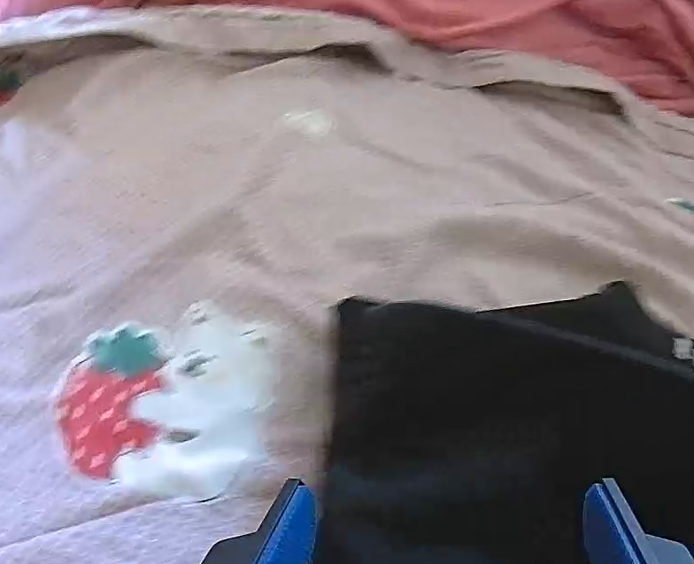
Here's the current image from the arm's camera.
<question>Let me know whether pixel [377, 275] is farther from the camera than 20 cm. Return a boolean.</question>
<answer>True</answer>
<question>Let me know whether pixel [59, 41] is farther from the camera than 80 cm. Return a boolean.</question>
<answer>False</answer>
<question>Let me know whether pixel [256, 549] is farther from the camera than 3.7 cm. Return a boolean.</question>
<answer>True</answer>
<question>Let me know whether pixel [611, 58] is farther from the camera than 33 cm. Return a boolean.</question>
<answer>True</answer>
